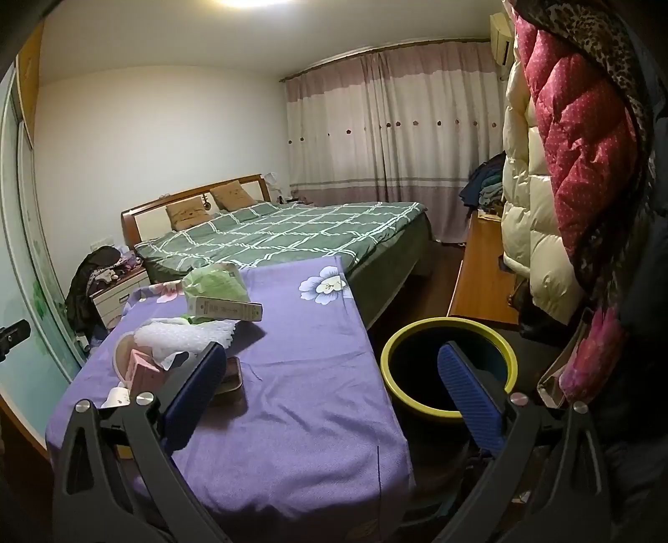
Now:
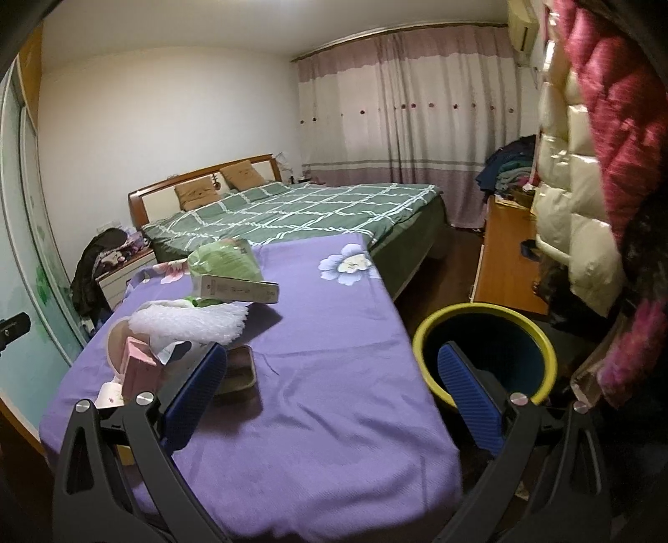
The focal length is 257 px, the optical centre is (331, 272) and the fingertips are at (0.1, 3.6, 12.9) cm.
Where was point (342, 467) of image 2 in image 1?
[312, 454]
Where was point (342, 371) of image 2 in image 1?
[314, 377]
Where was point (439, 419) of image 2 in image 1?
[394, 417]
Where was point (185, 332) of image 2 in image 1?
[184, 344]
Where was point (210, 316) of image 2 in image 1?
[204, 331]
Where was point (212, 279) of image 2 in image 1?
[205, 300]
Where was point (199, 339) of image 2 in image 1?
[196, 350]
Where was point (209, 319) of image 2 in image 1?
[204, 334]
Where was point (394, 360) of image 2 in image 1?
[359, 368]
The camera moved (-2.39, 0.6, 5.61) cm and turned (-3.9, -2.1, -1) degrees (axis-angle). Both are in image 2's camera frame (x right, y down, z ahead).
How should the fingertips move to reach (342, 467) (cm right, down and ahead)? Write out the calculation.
In image 1: (312, 454)
Lens distortion: too large to triangulate
Depth by eye ≈ 16.8 cm
Right of the camera ≈ 1.0 cm
Down from the camera ≈ 16.1 cm
From the fingertips = (right, down, depth) − fingertips = (1.0, 16.1, 16.8) − (0.1, 3.6, 12.9) = (0.9, 12.5, 3.9) cm
Between the fingers? no
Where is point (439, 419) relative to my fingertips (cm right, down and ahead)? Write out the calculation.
In image 1: (394, 417)
Lens distortion: too large to triangulate
Depth by eye ≈ 18.8 cm
Right of the camera ≈ 9.7 cm
Down from the camera ≈ 13.2 cm
From the fingertips = (right, down, depth) − fingertips = (9.7, 13.2, 18.8) − (0.1, 3.6, 12.9) = (9.6, 9.6, 5.9) cm
Between the fingers? no
